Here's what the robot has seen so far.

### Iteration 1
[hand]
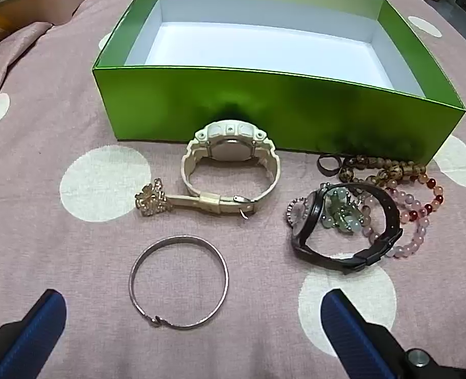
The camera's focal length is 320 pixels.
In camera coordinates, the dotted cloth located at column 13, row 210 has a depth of 200 mm.
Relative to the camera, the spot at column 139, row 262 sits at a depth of 187 mm.
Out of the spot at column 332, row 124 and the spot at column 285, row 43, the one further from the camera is the spot at column 285, row 43.
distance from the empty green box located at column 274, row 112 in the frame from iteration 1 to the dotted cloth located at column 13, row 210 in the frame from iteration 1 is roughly 209 mm
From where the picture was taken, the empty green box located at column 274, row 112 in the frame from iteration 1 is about 211 mm away.

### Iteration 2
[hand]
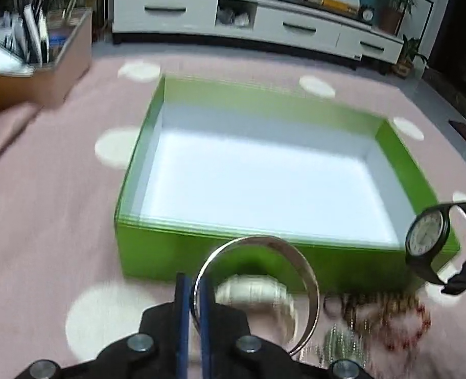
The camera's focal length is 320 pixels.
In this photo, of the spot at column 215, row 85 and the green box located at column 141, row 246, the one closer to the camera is the green box located at column 141, row 246.
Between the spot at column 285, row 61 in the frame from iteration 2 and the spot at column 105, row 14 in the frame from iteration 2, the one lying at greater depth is the spot at column 285, row 61 in the frame from iteration 2.
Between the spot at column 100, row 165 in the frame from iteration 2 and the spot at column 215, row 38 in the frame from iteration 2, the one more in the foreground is the spot at column 100, row 165 in the frame from iteration 2.

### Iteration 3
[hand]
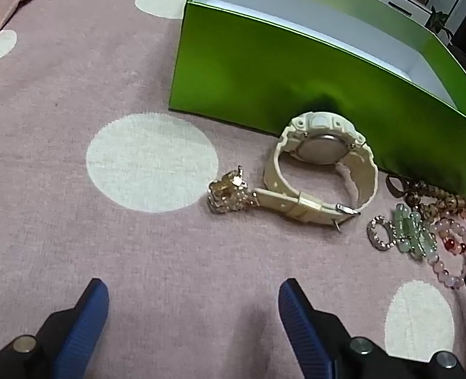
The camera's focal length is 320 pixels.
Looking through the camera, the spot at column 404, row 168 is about 213 mm away.
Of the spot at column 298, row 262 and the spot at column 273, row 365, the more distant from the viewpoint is the spot at column 298, row 262.
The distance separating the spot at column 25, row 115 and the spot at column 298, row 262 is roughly 178 mm.
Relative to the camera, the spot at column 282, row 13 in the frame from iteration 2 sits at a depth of 1693 mm.
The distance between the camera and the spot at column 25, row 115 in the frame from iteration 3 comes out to 156 mm.
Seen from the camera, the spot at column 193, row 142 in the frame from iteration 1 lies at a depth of 207 mm.
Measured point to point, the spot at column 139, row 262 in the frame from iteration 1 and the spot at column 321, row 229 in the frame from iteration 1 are 124 mm apart.
